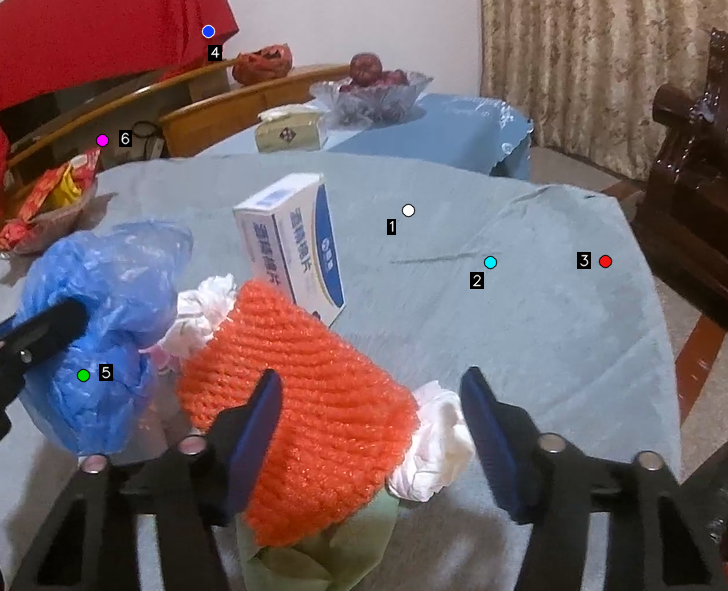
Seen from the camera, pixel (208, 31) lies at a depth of 95 cm.
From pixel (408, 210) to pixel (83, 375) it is 33 cm.
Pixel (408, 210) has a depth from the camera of 37 cm.
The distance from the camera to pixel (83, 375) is 12 cm.
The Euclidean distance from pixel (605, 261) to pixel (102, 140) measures 179 cm.
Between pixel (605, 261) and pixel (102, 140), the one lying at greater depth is pixel (102, 140).
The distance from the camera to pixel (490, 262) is 29 cm.
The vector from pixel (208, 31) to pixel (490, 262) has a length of 132 cm.
